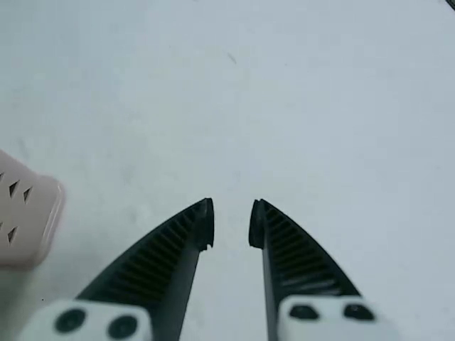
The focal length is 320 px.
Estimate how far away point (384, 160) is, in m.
0.299
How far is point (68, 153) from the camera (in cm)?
27.6
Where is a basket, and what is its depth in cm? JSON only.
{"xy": [25, 221], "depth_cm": 21.7}
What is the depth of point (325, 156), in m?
0.296
